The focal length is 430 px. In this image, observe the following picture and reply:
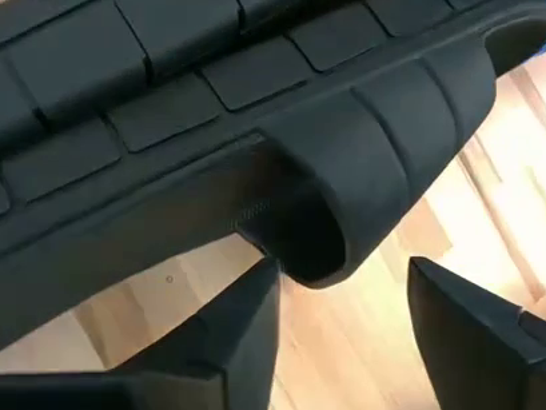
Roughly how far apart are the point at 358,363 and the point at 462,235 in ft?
0.318

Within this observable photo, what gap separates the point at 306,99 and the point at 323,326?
122 mm

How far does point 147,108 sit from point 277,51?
0.039 m

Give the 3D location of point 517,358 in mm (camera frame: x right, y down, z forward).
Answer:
(35, 22, 60)

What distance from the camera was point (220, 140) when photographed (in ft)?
0.375

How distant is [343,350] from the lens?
20.4cm

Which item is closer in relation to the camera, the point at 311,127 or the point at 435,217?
the point at 311,127

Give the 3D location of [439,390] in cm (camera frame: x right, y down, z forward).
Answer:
(3.4, 3.8, 8.7)

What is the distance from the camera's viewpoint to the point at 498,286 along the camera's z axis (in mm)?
241

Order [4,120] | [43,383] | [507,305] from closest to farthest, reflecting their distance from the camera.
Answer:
1. [43,383]
2. [507,305]
3. [4,120]

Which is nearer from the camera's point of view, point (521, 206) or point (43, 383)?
point (43, 383)

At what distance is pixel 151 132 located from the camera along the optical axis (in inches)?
4.50

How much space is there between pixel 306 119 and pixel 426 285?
53mm

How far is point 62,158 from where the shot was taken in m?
0.111

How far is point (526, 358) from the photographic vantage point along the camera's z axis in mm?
58

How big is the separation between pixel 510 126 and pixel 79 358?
0.275 meters

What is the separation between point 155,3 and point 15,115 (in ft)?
0.148

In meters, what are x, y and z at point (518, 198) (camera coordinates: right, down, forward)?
(0.156, -0.004, 0.262)

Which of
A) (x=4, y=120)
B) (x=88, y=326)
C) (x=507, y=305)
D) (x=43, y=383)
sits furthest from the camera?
(x=88, y=326)

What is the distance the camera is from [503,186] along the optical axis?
0.261 m

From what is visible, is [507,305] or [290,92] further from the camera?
[290,92]

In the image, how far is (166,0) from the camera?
0.387ft

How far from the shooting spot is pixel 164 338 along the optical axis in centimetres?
6.8
